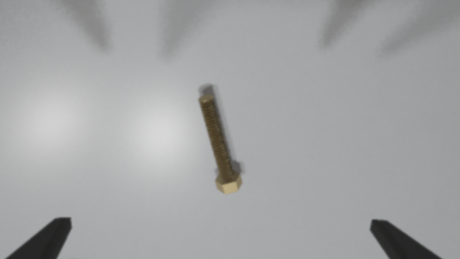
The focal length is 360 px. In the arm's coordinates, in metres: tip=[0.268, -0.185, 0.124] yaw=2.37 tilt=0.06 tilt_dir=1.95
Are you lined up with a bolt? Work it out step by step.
Bolt: pixel (218, 143)
Where the gripper would land: (204, 122)
Gap right in the picture ≈ 0.007 m
Gap up in the picture ≈ -0.007 m
Picture right, in the arm's axes = (cos(yaw), sin(yaw)) = (cos(2.37), sin(2.37)) = (-0.717, 0.697)
Picture up, in the arm's axes = (-sin(yaw), cos(yaw)) = (-0.697, -0.717)
Move = gap right × picture right + gap up × picture up = 0.007 × (-0.717, 0.697) + (-0.007) × (-0.697, -0.717) = (0.000, 0.010) m
Target = tip + move = (0.268, -0.185) + (0.000, 0.010) = (0.268, -0.175) m
Length of the move = √(0.000² + 0.010²) = 0.010 m
Lined up (within 0.02 m)? 0.010 < 0.02, so yes
